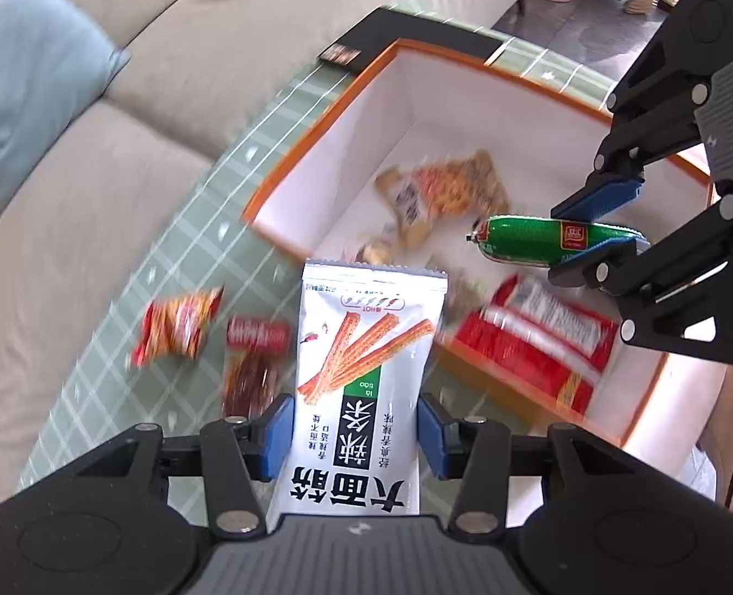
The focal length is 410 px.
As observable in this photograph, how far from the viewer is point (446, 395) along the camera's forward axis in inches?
12.50

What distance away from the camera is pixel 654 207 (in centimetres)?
27.1

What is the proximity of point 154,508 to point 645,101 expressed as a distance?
0.560ft

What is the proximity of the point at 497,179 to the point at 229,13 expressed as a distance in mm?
604

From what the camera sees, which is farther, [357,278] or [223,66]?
[223,66]

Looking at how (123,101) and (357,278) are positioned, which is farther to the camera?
(123,101)

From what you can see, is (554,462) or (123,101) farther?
(123,101)

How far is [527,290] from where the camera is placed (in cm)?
30.6

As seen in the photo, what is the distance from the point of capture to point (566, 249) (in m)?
0.15

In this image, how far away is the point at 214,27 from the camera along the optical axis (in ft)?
1.93

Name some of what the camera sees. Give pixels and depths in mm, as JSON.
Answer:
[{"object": "box", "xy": [302, 154], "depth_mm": 300}, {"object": "red-orange bag", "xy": [176, 324], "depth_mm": 353}, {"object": "sausage", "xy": [537, 239], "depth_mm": 152}, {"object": "red-ended meat pack", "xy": [253, 356], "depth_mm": 355}, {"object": "green checked cloth", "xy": [176, 263], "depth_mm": 434}, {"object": "white spicy-stick packet", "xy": [364, 356], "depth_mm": 139}]

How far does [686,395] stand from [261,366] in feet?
1.25

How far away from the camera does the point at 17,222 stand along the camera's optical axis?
569mm

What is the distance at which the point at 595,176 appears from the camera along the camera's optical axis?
12.8cm

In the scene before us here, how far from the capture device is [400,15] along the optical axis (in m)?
0.47

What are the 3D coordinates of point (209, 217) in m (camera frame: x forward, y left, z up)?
(0.443, 0.182, 0.094)

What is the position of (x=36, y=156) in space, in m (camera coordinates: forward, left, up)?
(0.605, 0.682, 0.300)

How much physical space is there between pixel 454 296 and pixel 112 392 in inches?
15.38
